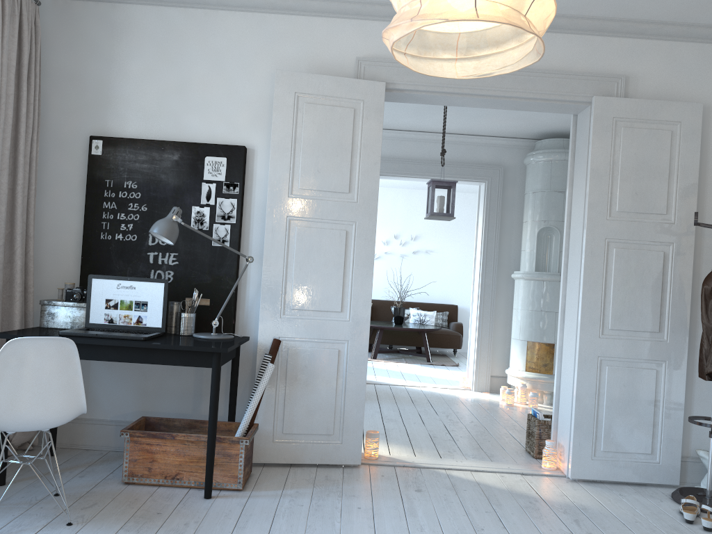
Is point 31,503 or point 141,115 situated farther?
point 141,115

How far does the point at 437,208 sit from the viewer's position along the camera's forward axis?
17.0 feet

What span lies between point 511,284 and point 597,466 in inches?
130

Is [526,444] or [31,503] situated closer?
[31,503]

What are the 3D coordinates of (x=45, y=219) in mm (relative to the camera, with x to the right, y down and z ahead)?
(-1914, -363, 3800)

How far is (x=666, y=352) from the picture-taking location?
147 inches

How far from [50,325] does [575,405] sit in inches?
122

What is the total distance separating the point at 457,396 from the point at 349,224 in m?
3.29

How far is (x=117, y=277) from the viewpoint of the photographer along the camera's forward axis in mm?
3415

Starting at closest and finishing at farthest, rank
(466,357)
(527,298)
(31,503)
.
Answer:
(31,503) → (527,298) → (466,357)

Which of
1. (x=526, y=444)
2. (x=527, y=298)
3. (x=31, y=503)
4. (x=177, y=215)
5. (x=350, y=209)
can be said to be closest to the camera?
(x=31, y=503)

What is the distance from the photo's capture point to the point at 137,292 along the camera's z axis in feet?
11.2

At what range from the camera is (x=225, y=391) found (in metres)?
3.80

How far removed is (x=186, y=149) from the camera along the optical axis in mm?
3753

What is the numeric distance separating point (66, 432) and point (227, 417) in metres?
0.98

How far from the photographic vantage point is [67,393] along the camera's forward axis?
2626mm

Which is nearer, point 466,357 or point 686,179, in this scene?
point 686,179

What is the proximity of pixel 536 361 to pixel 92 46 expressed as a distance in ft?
15.8

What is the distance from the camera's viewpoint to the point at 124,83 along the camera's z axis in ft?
12.5

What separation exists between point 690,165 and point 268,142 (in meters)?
2.58

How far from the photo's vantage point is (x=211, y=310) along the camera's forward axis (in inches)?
148

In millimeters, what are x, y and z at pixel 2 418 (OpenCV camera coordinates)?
(-1434, 567, 2501)

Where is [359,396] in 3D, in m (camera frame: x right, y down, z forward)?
(0.02, 0.72, 3.73)
